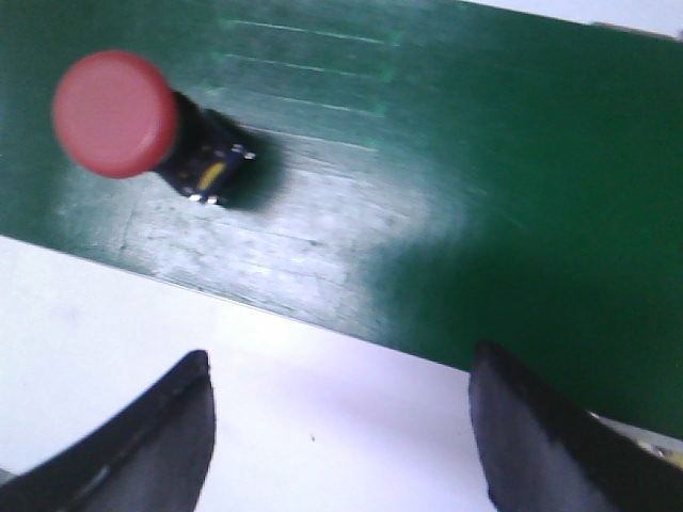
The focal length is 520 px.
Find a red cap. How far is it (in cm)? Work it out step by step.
Pixel: (114, 112)
Edge pixels: (94, 53), (135, 174)
Apparent size = √((135 − 94)² + (174 − 53)²) = 128 px
Physical size ≈ 4.0 cm
Distance = focal length × physical size ÷ apparent size = 520 × 4.0 ÷ 128 = 16.2 cm
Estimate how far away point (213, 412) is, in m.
0.11
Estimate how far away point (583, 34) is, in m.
0.21
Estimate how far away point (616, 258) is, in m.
0.21
